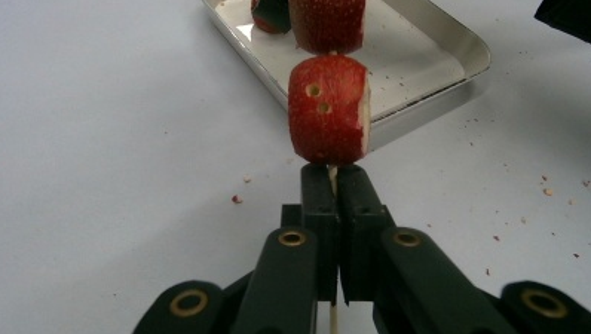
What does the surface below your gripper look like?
A plain, pale surface with scattered crumbs
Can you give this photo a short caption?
Gripper holding a skewer of red-skinned pieces
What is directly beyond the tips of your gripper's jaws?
A red-skinned piece on a thin stick
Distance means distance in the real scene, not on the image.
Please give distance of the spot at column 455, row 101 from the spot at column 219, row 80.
Straight-line distance, the spot at column 455, row 101 to the spot at column 219, row 80: 0.143 meters.
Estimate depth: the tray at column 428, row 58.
The image puts the tray at column 428, row 58 at a depth of 0.217 meters.
